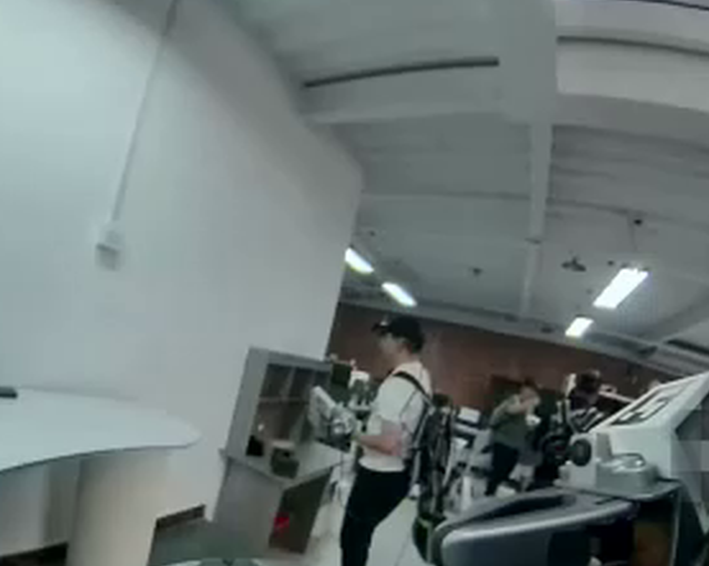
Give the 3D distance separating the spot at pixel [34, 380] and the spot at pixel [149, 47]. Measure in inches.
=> about 52.2 inches
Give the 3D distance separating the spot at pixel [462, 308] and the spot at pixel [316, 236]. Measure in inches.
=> about 148.4 inches
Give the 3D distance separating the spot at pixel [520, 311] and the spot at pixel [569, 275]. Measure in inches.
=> about 50.9 inches
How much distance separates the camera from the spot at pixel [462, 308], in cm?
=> about 581.5 centimetres
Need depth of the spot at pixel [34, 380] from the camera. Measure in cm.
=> about 95.1 centimetres
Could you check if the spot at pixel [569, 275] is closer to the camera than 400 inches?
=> yes
